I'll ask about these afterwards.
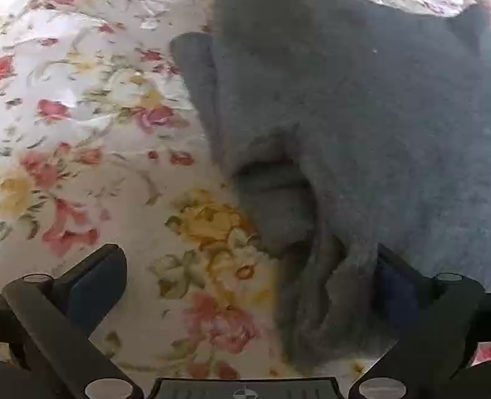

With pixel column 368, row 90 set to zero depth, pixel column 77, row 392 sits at -5.2in.
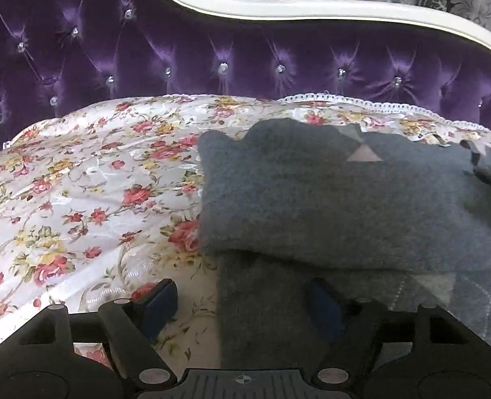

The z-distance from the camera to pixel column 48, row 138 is 13.6in.
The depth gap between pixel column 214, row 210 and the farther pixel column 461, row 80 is 8.3in.
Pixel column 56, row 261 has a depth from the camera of 5.9in.
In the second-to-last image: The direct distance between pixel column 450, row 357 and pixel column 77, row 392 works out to 2.4in.
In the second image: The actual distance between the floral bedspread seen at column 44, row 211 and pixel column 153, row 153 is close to 4.6in.
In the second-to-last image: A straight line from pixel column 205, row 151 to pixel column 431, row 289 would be 4.7in long.
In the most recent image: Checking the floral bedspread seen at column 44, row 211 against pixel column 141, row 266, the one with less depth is pixel column 141, row 266.
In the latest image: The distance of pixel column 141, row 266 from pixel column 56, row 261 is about 2.2in.
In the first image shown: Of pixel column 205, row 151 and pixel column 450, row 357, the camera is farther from pixel column 205, row 151.
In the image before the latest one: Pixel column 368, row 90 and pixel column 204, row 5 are 5.8in apart.
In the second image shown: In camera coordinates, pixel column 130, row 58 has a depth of 16.5in.
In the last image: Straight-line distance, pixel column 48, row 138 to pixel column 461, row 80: 25.5in.
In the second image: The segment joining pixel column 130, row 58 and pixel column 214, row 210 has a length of 14.8in.
